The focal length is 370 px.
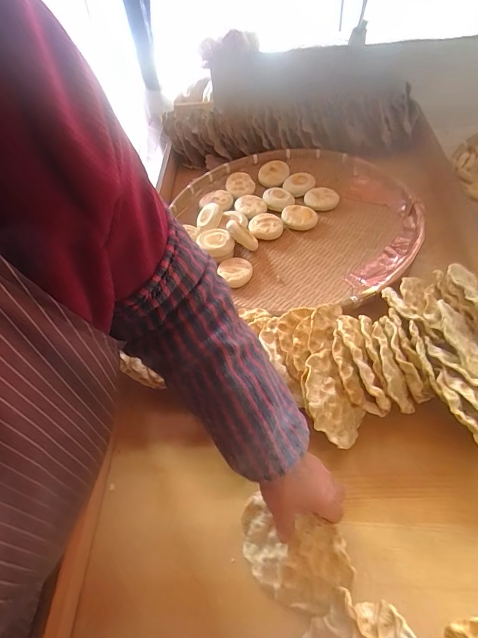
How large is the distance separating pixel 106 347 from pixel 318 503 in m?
0.283

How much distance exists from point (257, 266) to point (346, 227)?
0.690 feet

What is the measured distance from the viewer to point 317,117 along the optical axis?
2.765 feet

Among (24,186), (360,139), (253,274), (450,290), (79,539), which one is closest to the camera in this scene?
(24,186)

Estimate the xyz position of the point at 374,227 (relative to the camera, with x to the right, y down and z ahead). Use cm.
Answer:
(28.1, -18.9, 77.6)

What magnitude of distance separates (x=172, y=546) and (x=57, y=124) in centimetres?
48.4

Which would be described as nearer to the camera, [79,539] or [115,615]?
[115,615]

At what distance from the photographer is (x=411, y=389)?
0.489m

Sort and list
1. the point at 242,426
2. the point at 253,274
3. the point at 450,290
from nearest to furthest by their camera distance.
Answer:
the point at 242,426 → the point at 450,290 → the point at 253,274

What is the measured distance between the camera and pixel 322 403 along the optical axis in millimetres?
464

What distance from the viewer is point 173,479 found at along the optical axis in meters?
0.516

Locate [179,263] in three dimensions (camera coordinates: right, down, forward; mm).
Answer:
(-54, -50, 336)

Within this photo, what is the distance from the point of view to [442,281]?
582 millimetres

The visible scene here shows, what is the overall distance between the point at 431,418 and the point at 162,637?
43.5 cm

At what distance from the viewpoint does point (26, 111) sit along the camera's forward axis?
0.163 metres

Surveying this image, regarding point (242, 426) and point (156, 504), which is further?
point (156, 504)

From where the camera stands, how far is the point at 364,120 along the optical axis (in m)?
0.892

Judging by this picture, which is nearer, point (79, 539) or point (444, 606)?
point (444, 606)

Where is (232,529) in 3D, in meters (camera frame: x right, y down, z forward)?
(-0.009, 0.265, 0.473)

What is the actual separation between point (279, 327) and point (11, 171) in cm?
41.4

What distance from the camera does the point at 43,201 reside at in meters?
0.179

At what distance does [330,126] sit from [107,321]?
804 mm

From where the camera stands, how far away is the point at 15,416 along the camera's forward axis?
201 mm
